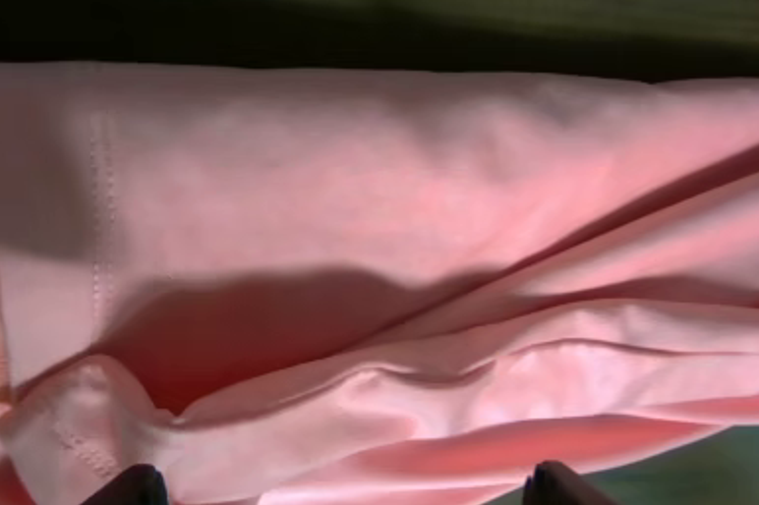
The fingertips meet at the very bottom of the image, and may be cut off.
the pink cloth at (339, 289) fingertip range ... 5.5cm
